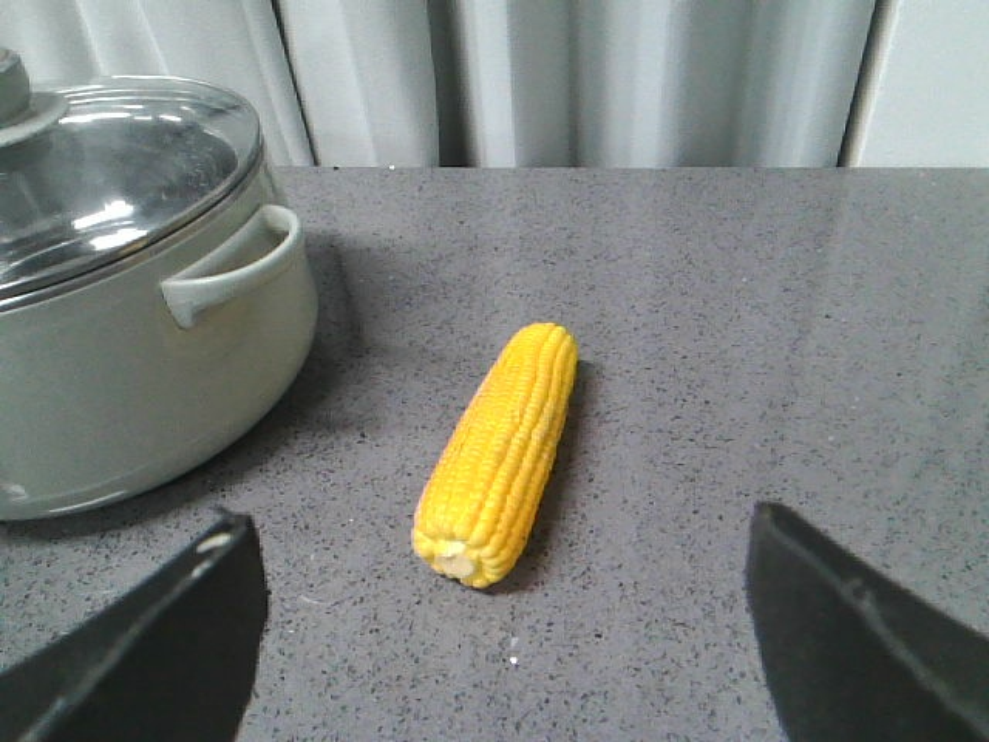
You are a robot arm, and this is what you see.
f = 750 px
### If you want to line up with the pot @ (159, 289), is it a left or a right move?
left

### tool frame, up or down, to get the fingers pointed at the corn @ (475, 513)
down

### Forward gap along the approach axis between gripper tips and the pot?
20.5 centimetres

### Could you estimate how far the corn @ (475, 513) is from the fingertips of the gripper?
20.0 centimetres

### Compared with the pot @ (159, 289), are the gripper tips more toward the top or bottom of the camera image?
bottom

